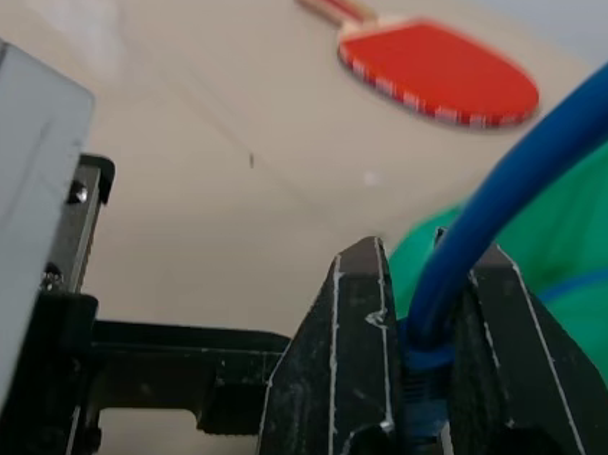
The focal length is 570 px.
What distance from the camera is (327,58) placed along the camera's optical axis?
0.433m

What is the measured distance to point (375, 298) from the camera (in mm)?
72

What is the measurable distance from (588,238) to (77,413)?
0.675ft

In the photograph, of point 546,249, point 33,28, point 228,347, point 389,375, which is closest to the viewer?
point 389,375

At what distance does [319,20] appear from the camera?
0.486 metres

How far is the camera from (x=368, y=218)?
0.922ft

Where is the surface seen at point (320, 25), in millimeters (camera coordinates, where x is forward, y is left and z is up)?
(481, -14, 174)

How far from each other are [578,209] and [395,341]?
0.194 metres

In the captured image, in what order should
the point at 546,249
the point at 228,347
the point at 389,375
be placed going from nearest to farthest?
the point at 389,375, the point at 228,347, the point at 546,249

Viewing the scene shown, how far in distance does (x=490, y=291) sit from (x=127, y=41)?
376 millimetres

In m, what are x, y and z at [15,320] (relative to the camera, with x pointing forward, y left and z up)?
(0.071, 0.034, -0.011)

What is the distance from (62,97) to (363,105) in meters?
0.313

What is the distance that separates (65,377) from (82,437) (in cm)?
1.3

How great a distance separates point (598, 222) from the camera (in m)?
0.228

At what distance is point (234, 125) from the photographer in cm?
33.1

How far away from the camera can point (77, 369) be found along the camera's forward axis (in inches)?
4.25

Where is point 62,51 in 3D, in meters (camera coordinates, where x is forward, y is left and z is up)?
(0.366, 0.152, 0.112)

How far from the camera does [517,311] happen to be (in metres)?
0.069

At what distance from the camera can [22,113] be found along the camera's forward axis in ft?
0.263

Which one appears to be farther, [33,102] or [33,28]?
[33,28]

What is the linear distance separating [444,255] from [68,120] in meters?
0.058

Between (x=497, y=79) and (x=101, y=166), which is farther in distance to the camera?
(x=497, y=79)

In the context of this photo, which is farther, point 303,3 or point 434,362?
point 303,3
